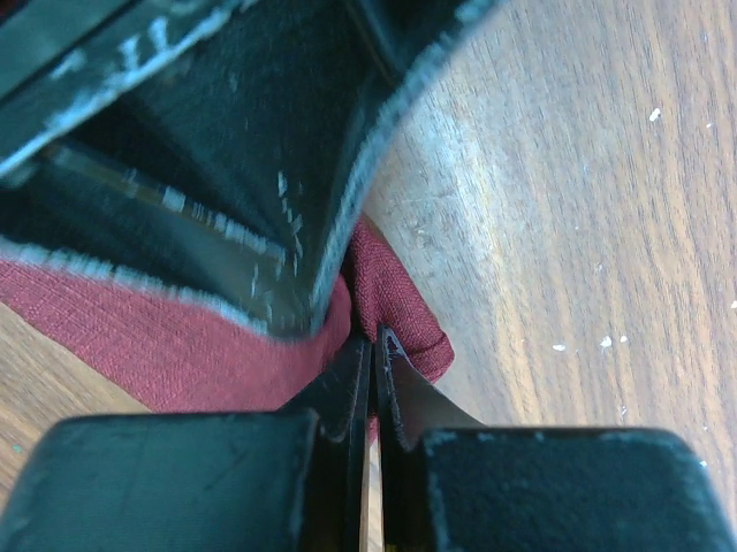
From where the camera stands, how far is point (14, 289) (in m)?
0.14

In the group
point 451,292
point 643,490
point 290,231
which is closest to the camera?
point 643,490

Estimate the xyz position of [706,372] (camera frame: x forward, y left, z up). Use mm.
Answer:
(187, -137, -37)

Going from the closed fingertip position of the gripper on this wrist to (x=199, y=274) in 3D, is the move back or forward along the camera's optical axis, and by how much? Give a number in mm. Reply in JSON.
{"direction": "back", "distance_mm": 52}

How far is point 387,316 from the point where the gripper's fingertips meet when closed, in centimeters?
0.8

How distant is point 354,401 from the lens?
0.09 meters

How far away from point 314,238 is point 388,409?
3.7 cm

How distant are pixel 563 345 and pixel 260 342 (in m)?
0.11

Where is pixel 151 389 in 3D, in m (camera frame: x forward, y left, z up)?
(0.156, 0.078, -0.037)

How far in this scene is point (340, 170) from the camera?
76 millimetres

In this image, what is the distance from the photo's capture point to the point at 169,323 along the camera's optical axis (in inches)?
5.88

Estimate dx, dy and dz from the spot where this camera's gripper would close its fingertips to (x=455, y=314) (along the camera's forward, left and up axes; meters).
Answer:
(0.012, -0.029, 0.007)

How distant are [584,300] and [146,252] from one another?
0.474 ft

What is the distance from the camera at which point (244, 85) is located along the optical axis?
0.07 metres

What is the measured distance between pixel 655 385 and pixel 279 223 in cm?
17.6

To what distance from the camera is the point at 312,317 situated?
0.12 m

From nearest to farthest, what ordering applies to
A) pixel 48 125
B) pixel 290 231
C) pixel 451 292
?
pixel 48 125 < pixel 290 231 < pixel 451 292

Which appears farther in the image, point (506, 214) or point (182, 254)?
point (506, 214)

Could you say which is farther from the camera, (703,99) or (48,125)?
(703,99)

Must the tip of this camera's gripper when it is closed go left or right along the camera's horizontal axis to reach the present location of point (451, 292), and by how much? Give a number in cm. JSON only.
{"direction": "right", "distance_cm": 2.7}

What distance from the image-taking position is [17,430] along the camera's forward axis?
0.529ft

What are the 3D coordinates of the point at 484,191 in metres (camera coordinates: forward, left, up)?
(0.144, -0.034, 0.029)

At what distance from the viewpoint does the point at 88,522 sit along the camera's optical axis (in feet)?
0.10

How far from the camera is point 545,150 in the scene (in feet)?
0.46

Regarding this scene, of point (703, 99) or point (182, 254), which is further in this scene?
point (703, 99)

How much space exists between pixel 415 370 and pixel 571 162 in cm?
8.9

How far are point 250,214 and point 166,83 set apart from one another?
0.03m
